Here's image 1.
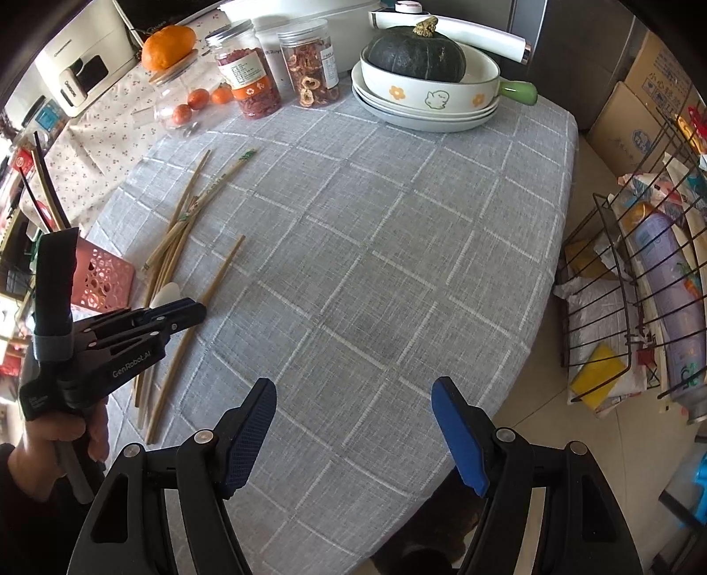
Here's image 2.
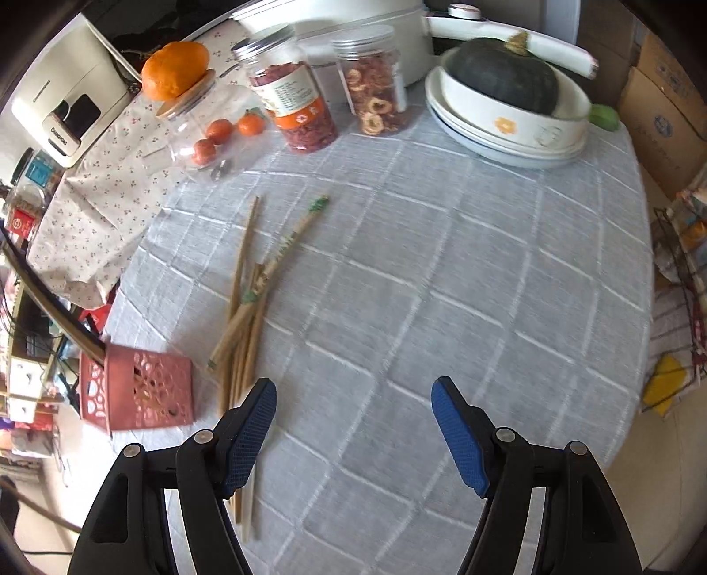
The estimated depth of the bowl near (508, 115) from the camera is 0.14 metres.
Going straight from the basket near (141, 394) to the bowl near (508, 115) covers 0.36 metres.
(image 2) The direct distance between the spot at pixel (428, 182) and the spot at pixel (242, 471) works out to 0.24 metres.
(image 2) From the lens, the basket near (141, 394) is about 0.16 metres away.
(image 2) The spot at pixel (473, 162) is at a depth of 0.21 metres.
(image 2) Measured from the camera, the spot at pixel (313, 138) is 0.24 metres away.
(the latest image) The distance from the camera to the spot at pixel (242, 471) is 0.07 metres.
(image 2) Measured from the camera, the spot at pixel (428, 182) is 0.21 metres away.
